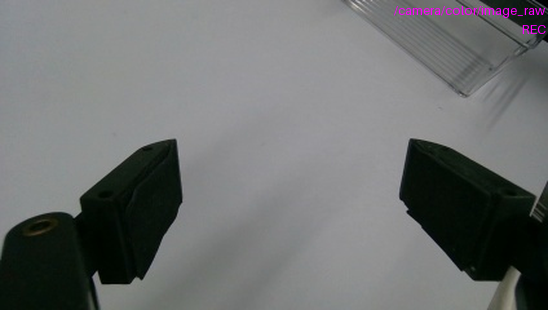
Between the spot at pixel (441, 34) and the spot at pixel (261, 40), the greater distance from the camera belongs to the spot at pixel (441, 34).
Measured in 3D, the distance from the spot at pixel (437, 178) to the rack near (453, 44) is 36.8 centimetres.
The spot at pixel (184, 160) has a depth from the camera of 20.7 centimetres.
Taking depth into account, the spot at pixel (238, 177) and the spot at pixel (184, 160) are 4.2 centimetres apart.
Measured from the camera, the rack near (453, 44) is 36.3 centimetres away.
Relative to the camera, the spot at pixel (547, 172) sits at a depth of 28.8 centimetres.
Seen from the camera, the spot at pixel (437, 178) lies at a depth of 8.3 centimetres.
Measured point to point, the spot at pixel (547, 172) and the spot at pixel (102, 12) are 46.8 centimetres apart.
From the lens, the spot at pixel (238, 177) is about 21.0 centimetres away.
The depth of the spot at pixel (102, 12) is 25.9 centimetres.
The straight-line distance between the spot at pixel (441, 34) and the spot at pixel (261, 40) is 25.2 centimetres.
